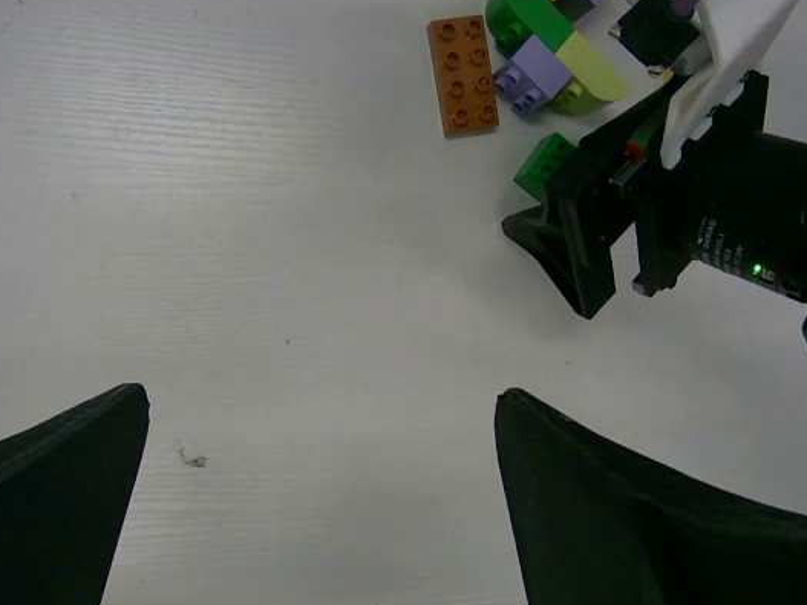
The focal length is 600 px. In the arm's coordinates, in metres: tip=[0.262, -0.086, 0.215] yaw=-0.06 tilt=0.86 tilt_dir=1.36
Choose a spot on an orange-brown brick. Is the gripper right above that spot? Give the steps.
Orange-brown brick: at (458, 39)
Where the gripper would land: (271, 346)
Gap right in the image ≈ 0.105 m
Gap up in the image ≈ 0.176 m
Image right, in the arm's axes = (cos(yaw), sin(yaw)) = (cos(-0.06), sin(-0.06)) = (0.998, -0.060)
Image up, in the arm's axes = (-sin(yaw), cos(yaw)) = (0.060, 0.998)
Move = gap right × image right + gap up × image up = 0.105 × (0.998, -0.060) + 0.176 × (0.060, 0.998) = (0.115, 0.169) m
Target = tip + move = (0.262, -0.086) + (0.115, 0.169) = (0.377, 0.083) m
Distance to move = √(0.115² + 0.169²) = 0.204 m
Lined up (within 0.02 m)? 0.204 ≥ 0.02, so no
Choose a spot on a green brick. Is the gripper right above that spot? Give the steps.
Green brick: at (550, 153)
Where the gripper would land: (271, 346)
Gap right in the image ≈ 0.158 m
Gap up in the image ≈ 0.111 m
Image right, in the arm's axes = (cos(yaw), sin(yaw)) = (cos(-0.06), sin(-0.06)) = (0.998, -0.060)
Image up, in the arm's axes = (-sin(yaw), cos(yaw)) = (0.060, 0.998)
Move = gap right × image right + gap up × image up = 0.158 × (0.998, -0.060) + 0.111 × (0.060, 0.998) = (0.164, 0.101) m
Target = tip + move = (0.262, -0.086) + (0.164, 0.101) = (0.426, 0.015) m
Distance to move = √(0.164² + 0.101²) = 0.193 m
Lined up (within 0.02 m)? 0.193 ≥ 0.02, so no
